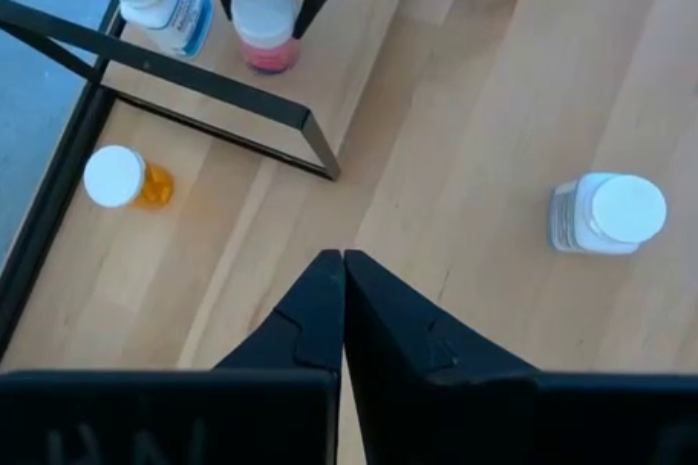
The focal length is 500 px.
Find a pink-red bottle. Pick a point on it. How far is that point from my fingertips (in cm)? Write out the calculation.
Where the fingertips would meet: at (338, 280), depth ≈ 11.0 cm
Pink-red bottle: at (264, 13), depth ≈ 29.4 cm
Forward = object depth − fingertip depth = 29.4 − 11.0 = 18.4 cm
Right of the fingertips ≈ -2.7 cm
Down from the fingertips ≈ -12.7 cm
Total distance = √(forward² + right² + down²) = √(18.4² + (-2.7)² + (-12.7)²) = 22.5 cm
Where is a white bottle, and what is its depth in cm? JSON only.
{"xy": [164, 3], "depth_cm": 31.1}
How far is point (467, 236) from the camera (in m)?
0.37
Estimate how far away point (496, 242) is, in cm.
36.9
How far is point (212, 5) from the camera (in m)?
0.37
